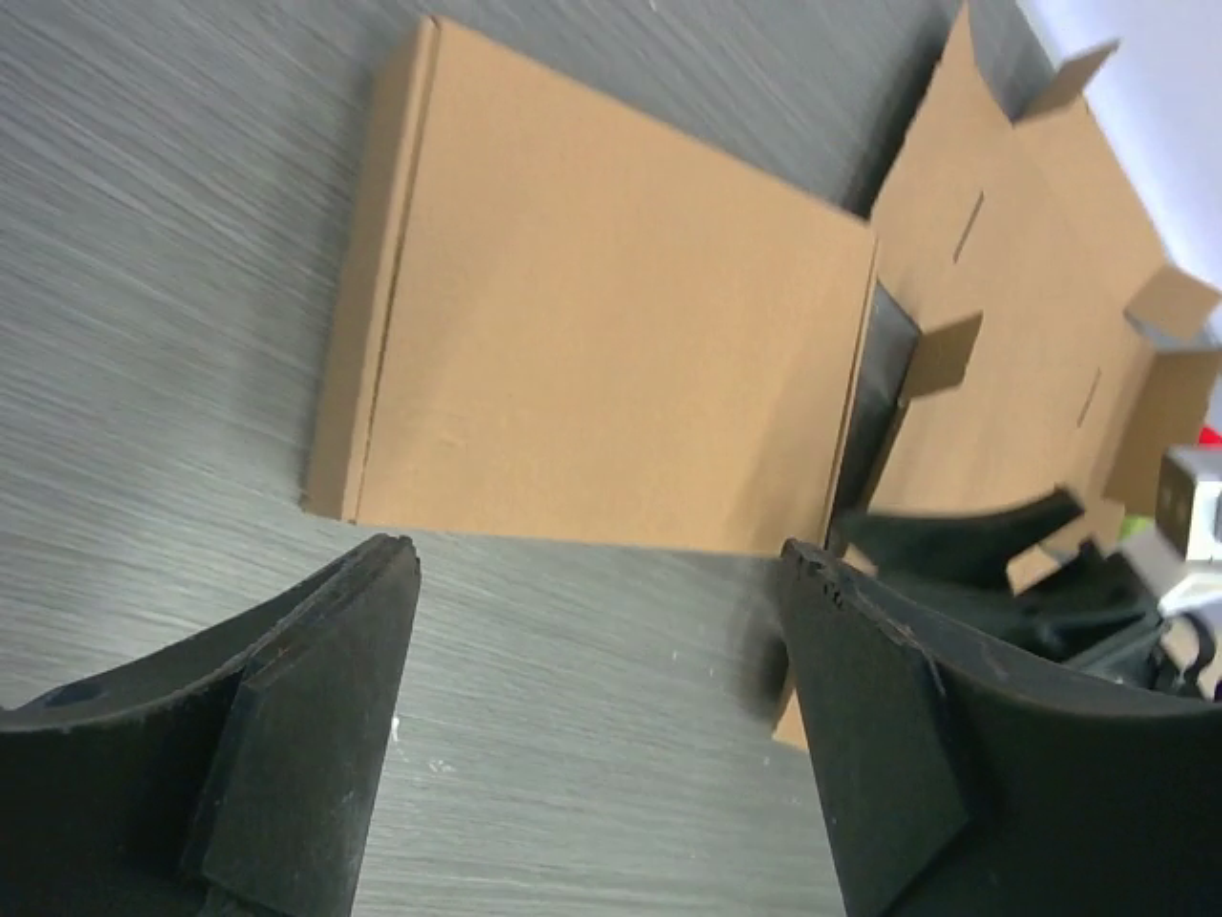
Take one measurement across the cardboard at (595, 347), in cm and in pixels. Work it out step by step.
Real size ≈ 17.8 cm
Opposite edges: (561, 537), (637, 114)
Size in the image = √((637 − 561)² + (537 − 114)²) = 430 px
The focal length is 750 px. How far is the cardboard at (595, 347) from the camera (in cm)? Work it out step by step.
Distance = focal length × real size / size in the image = 750 × 17.8 / 430 = 31.0 cm
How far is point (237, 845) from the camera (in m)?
0.077
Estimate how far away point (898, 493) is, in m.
0.539
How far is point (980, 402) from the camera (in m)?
0.587
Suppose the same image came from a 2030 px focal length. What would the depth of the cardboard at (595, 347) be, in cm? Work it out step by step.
Distance = focal length × real size / size in the image = 2030 × 17.8 / 430 = 84.0 cm
